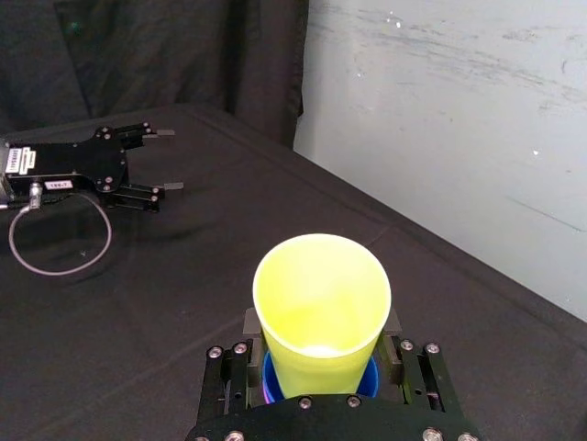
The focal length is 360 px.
camera-to-point x=315, y=47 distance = 88 centimetres
depth of point x=42, y=424 = 26 centimetres
distance from camera to point x=172, y=286 = 37 centimetres
